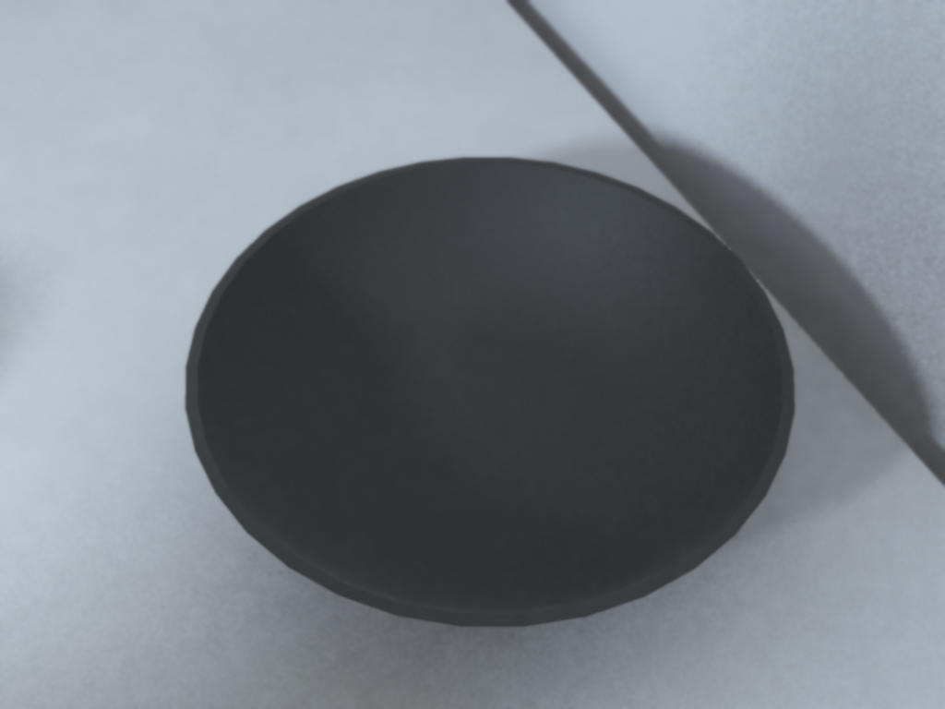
Please report the distance between the lens and the spot at pixel (452, 649). Answer: 25.1 centimetres
please estimate depth for the bowl near (489, 391) Answer: 29.7 centimetres
Is the separation between the spot at pixel (269, 253) and the camera under 66 centimetres? True or false? Answer: True
